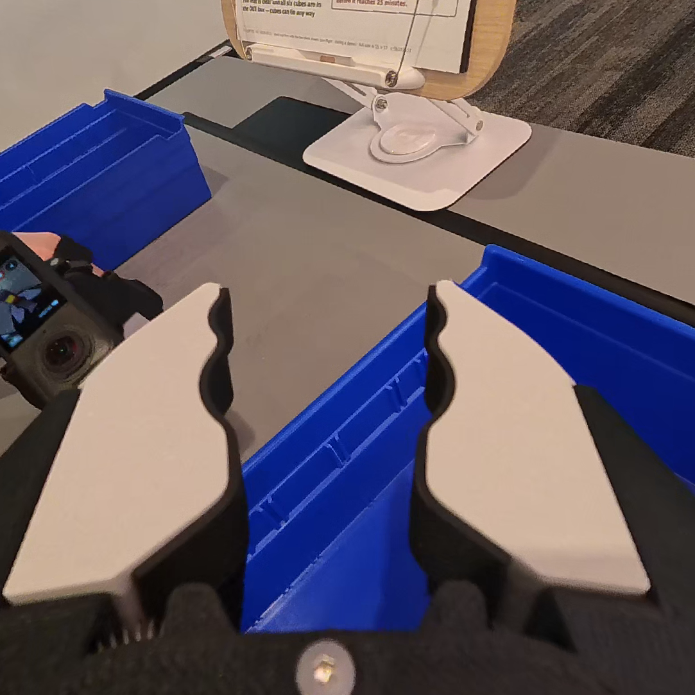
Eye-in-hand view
Looking at this photo, what's the depth of the stand at (418, 151)? Use a full sentence.
The distance from the camera to the stand at (418, 151) is 542 millimetres.
From where this photo was taken, how far away is the spot at pixel (104, 16)? Use a full sentence.
The spot at pixel (104, 16) has a depth from the camera of 2560 millimetres.
Is the spot at pixel (267, 420) or the spot at pixel (513, 505) the nearer one? Use a full sentence.
Between the spot at pixel (267, 420) and the spot at pixel (513, 505), the lens is nearest to the spot at pixel (513, 505).
